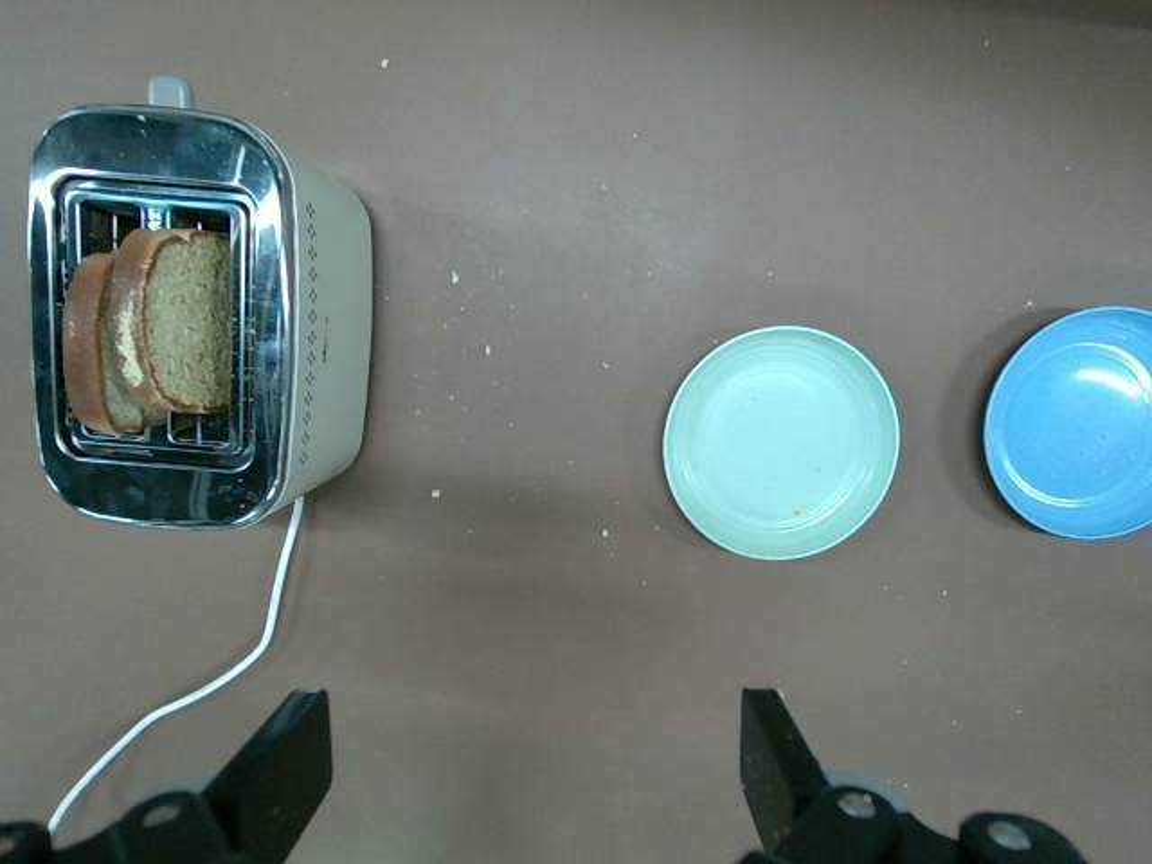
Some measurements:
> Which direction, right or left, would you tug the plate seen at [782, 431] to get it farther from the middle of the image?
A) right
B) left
A) right
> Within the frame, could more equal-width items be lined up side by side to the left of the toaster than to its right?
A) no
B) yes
A) no
